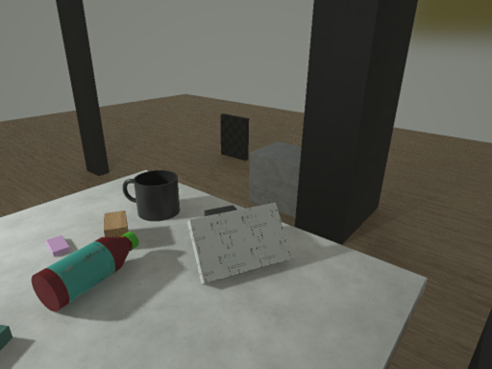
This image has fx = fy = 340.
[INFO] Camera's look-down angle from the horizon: 24 deg
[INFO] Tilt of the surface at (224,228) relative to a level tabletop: 49 deg
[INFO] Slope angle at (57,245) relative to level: 1 deg
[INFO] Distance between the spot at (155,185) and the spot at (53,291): 0.27 metres
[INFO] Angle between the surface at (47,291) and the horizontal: 89 deg
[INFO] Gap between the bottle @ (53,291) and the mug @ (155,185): 0.11 metres
